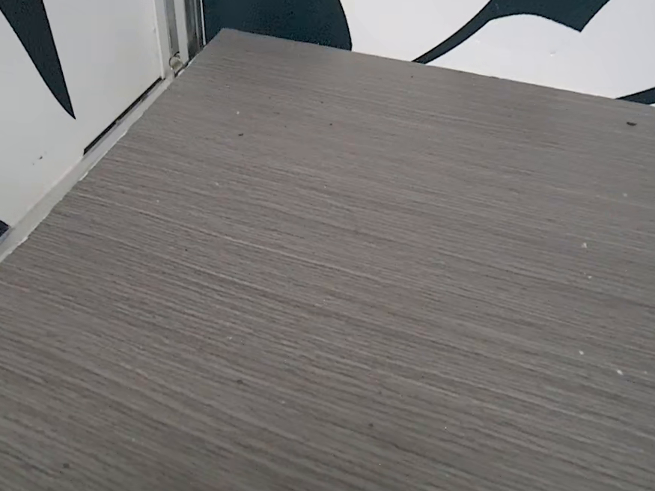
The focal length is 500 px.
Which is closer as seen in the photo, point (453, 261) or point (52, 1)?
point (453, 261)

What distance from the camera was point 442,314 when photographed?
24.0cm

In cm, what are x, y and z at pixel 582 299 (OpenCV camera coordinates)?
(11.7, 2.5, 25.6)

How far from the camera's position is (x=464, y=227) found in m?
0.285

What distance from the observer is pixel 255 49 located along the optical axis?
0.406 m

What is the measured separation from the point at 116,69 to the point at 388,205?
260 mm

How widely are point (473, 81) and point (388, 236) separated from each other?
0.180m

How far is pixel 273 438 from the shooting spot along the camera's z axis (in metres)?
0.188

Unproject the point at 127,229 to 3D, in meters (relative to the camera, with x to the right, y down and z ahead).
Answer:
(-0.107, -0.008, 0.257)

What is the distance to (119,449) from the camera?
0.176m

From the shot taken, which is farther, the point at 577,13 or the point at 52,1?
the point at 577,13

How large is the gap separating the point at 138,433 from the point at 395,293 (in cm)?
13.1

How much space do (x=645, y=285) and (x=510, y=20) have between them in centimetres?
23.0

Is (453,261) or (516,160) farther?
(516,160)

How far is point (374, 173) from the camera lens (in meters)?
0.313

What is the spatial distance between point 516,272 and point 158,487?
19.1cm

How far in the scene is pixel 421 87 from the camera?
15.15 inches

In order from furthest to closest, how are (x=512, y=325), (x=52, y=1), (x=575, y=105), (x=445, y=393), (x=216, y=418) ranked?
(x=575, y=105), (x=52, y=1), (x=512, y=325), (x=445, y=393), (x=216, y=418)

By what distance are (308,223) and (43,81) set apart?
211 mm

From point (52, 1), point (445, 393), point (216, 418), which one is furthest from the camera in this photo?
point (52, 1)

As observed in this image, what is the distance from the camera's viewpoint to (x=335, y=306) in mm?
237

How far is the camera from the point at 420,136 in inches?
13.51

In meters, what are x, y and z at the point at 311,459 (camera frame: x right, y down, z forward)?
(-0.007, 0.074, 0.184)
